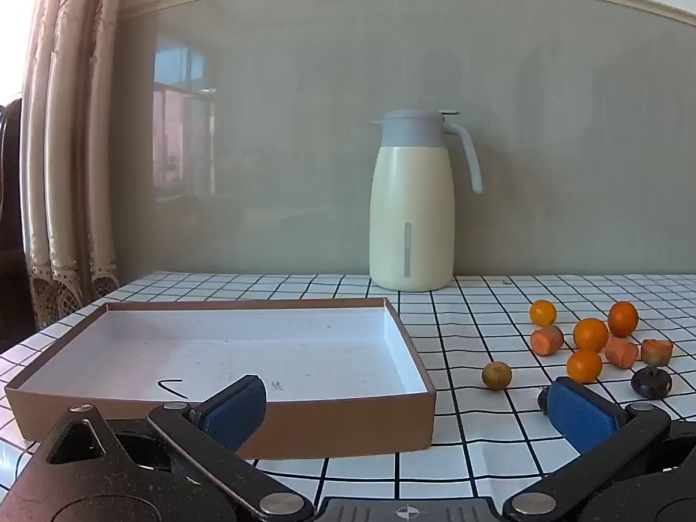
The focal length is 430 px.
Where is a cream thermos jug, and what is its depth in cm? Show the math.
Location: (413, 212)
Edges: (421, 290), (429, 110)
Apparent size = sqrt((429 - 421)**2 + (290 - 110)**2) = 180 px
Physical size ~ 27.0 cm
Depth = focal length * physical size / apparent size = 430 * 27.0 / 180 = 64.5 cm
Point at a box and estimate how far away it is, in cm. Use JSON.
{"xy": [339, 368], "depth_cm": 39.9}
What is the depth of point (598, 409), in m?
0.10
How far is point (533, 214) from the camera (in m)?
0.74
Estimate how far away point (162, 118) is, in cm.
68.9
